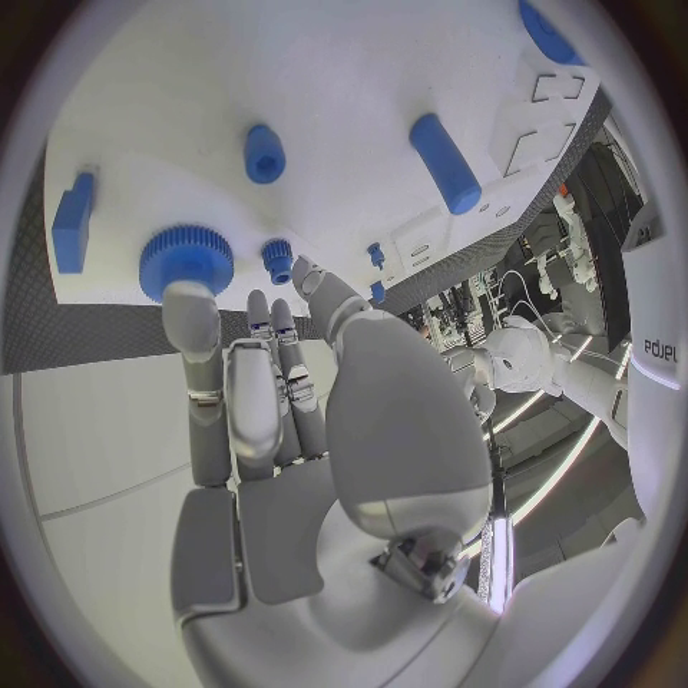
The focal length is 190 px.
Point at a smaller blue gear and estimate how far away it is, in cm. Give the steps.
Pixel: (277, 255)
Edges: (264, 265), (292, 258)
Size in pixels = √((292 - 264)² + (265 - 258)²) = 29 px
Actual size ≈ 2.0 cm
Distance from the camera = focal length × actual size / size in pixels = 190 × 2.0 / 29 = 13.1 cm
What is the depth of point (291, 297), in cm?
21.5
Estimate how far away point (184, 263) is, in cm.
8.5
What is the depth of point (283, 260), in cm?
12.5
